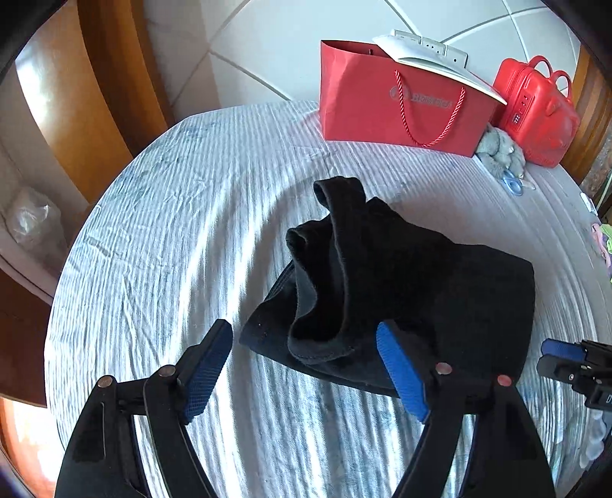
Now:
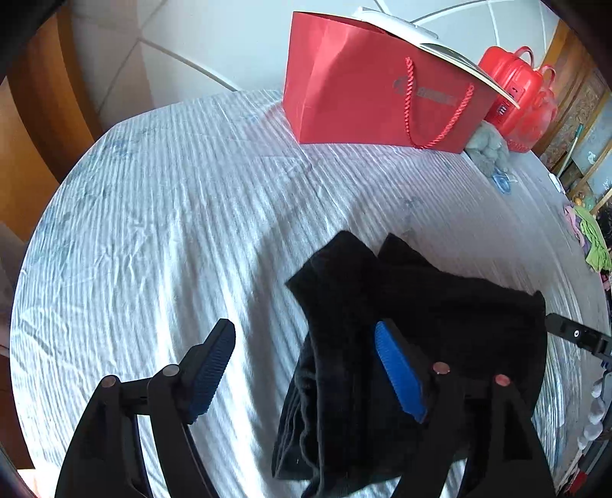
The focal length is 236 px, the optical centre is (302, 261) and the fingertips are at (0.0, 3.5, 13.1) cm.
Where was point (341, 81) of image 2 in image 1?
[349, 93]
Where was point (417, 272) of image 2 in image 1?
[387, 220]
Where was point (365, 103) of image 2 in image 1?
[372, 109]
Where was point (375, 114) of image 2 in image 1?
[382, 117]
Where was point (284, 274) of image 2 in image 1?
[292, 215]
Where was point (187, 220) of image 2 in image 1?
[236, 179]
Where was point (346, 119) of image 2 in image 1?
[359, 121]
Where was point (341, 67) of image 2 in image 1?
[346, 82]
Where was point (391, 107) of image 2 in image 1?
[392, 111]
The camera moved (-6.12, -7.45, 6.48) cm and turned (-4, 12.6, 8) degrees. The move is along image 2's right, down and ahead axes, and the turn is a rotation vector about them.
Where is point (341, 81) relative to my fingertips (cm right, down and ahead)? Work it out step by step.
Match in image 1: (349, 93)
Lens distortion: significant, but it mostly cancels in the depth
Corrected for the turn = (349, 93) rotated by (4, -12.6, -8) degrees = (272, 67)
Shift in x = 272 - 341 = -69 px
Pixels from centre = 272 - 302 = -30 px
Depth = (focal length · move right - pixels from centre · move ahead) / shift = (236 · (-6.12) - (-30) · 6.48) / (-69) = (-1444.32 - (-194.4)) / (-69) = -1249.92 / (-69) = 18.1 cm
Right of the camera ≈ 3.9 cm
Down from the camera ≈ -17.8 cm
From the fingertips = (right, down, depth) - fingertips = (3.9, -17.8, 18.1) - (0.0, 3.5, 13.1) = (3.9, -21.3, 5.0) cm
Between the fingers? no
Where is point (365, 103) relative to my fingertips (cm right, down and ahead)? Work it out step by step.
Match in image 1: (372, 109)
Lens distortion: significant, but it mostly cancels in the depth
Corrected for the turn = (372, 109) rotated by (4, -12.6, -8) degrees = (297, 85)
Shift in x = 297 - 365 = -68 px
Pixels from centre = 297 - 302 = -5 px
Depth = (focal length · move right - pixels from centre · move ahead) / shift = (236 · (-6.12) - (-5) · 6.48) / (-68) = (-1444.32 - (-32.4)) / (-68) = -1411.92 / (-68) = 20.8 cm
Right of the camera ≈ 6.9 cm
Down from the camera ≈ -17.2 cm
From the fingertips = (right, down, depth) - fingertips = (6.9, -17.2, 20.8) - (0.0, 3.5, 13.1) = (6.9, -20.7, 7.7) cm
Between the fingers? no
